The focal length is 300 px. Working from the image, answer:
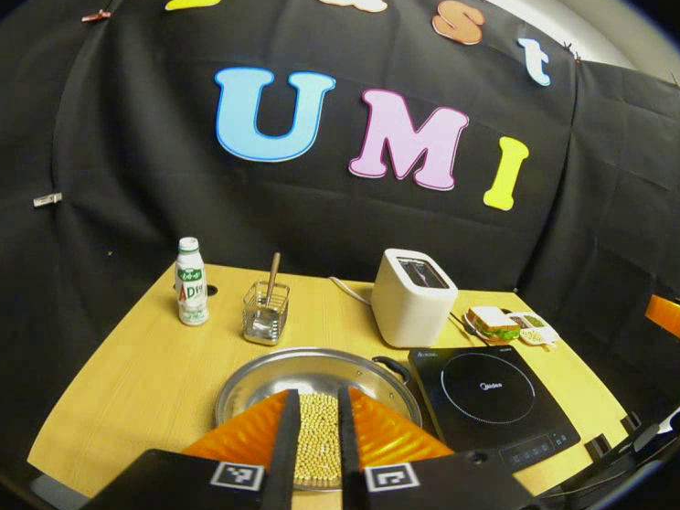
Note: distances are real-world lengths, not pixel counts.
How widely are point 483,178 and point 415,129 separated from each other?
318 millimetres

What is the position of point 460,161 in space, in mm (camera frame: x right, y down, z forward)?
(403, -352, 872)

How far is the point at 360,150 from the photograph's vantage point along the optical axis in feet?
2.67

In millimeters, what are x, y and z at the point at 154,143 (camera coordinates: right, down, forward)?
(-521, -366, 652)

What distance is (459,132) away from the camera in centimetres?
83.1

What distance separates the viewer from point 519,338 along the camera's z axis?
0.64m

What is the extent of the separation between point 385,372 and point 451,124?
0.84m

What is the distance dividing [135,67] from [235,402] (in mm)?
997

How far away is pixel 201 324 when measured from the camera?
0.54 meters

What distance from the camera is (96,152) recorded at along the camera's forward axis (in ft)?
1.96

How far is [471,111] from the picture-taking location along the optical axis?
804mm

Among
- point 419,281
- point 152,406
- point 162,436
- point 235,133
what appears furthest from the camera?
point 235,133

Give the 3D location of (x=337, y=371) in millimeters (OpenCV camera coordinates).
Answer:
(-1, 206, 424)

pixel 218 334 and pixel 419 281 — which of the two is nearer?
pixel 218 334

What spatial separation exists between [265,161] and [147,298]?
1.727 feet

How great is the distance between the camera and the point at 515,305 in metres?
0.82

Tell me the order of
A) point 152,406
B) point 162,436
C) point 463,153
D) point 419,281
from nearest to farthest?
point 162,436 → point 152,406 → point 419,281 → point 463,153

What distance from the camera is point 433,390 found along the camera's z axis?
15.88 inches

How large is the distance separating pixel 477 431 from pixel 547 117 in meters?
1.27

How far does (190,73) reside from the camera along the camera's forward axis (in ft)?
1.97

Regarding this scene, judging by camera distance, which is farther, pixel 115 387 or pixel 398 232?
pixel 398 232

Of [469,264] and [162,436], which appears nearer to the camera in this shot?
[162,436]

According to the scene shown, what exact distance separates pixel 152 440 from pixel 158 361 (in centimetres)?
18.1
